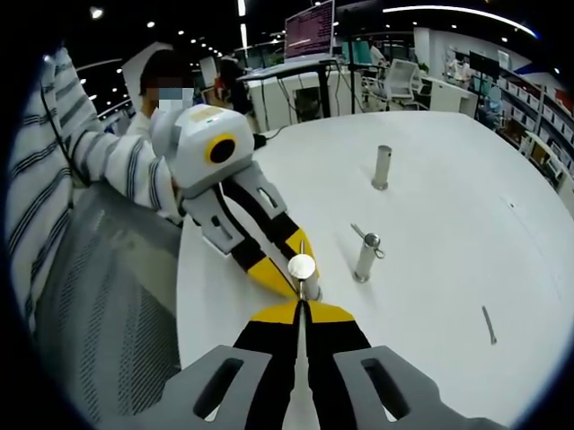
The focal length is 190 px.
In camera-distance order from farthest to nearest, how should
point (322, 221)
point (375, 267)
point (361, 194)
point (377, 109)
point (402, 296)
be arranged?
point (377, 109) > point (361, 194) > point (322, 221) > point (375, 267) > point (402, 296)

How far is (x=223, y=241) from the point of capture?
0.492ft

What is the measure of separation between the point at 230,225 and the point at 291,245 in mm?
55

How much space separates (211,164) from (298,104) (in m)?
2.316

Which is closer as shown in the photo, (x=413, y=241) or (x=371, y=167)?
(x=413, y=241)

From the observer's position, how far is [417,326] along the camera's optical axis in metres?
0.125

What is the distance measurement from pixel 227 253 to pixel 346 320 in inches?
4.11

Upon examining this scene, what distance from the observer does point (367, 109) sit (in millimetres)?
2290

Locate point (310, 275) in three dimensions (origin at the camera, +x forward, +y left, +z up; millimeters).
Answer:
(123, -15, -40)

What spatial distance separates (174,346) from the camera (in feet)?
0.563

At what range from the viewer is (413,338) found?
0.387 feet

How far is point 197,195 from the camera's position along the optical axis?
0.156 meters

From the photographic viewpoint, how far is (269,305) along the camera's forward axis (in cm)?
17.4

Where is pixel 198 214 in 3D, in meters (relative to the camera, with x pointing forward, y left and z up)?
(0.152, 0.076, 0.001)

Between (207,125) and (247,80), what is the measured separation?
575mm

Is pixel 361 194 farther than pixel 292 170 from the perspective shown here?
No

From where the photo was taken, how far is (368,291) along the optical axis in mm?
164

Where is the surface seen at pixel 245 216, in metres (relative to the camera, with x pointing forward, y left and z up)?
(0.267, 0.059, -0.002)

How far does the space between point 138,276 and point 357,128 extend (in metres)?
0.529

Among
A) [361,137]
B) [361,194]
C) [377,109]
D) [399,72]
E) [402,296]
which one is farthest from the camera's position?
[377,109]

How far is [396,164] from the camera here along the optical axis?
0.966ft

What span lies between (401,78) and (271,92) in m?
1.532

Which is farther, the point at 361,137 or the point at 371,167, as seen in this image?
the point at 361,137
